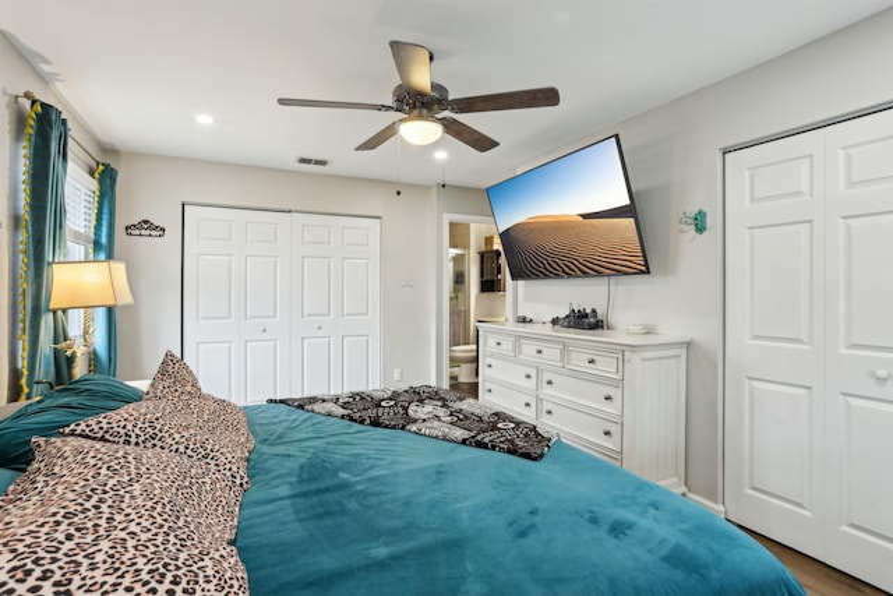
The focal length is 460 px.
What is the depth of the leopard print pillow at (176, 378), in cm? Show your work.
Edges: (144, 392), (202, 392)
Actual size ≈ 22.8 cm
Size in the image = 202 - 144 = 58 px
Depth = focal length × actual size / size in the image = 460 × 22.8 / 58 = 180.8 cm
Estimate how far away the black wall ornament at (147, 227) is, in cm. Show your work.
Edges: (124, 227), (165, 229)
Actual size ≈ 36.7 cm
Size in the image = √((165 - 124)² + (229 - 227)²) = 41 px
Depth = focal length × actual size / size in the image = 460 × 36.7 / 41 = 411.8 cm
